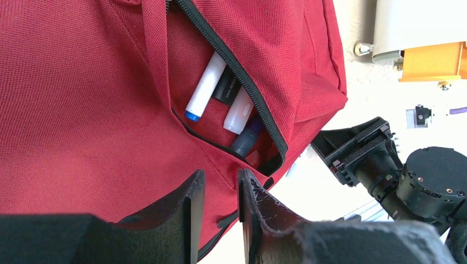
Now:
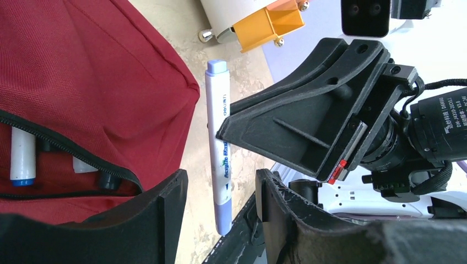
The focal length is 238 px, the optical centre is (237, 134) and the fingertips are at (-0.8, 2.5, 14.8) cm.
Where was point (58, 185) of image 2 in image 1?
[205, 131]
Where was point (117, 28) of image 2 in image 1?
[312, 11]
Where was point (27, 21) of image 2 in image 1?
out of view
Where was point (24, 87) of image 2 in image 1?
[261, 37]
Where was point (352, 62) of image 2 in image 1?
out of view
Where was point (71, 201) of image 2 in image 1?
[206, 149]
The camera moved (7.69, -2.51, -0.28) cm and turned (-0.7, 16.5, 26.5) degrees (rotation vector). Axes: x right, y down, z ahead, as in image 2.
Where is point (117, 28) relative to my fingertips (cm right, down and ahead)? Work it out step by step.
Same point in image 1: (312, 11)
Lens distortion: small
Corrected for the turn = (312, 11) rotated by (0.7, -16.5, -26.5) degrees = (182, 4)
Disparity in x = 182 − 117 = 65 px
Pixels from centre = 182 − 237 = -55 px
Depth = (focal length × move right − pixels from centre × move ahead) / disparity = (238 × 7.69 − (-55) × (-0.28)) / 65 = (1830.22 − 15.4) / 65 = 1814.82 / 65 = 27.9 cm
Right of the camera ≈ -14.3 cm
Down from the camera ≈ -12.6 cm
From the fingertips = (right, down, depth) − fingertips = (-14.3, -12.6, 27.9) − (-0.8, 2.5, 14.8) = (-13.5, -15.1, 13.1) cm
Between the fingers? no
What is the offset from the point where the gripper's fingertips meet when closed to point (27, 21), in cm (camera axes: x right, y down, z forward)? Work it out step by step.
Same point in image 1: out of view, so can't triangulate
Estimated depth ≈ 16.5 cm
Right of the camera ≈ -14.7 cm
Down from the camera ≈ -8.0 cm
From the fingertips = (right, down, depth) − fingertips = (-14.7, -8.0, 16.5) − (-0.8, 2.5, 14.8) = (-13.9, -10.5, 1.7) cm
Between the fingers? no
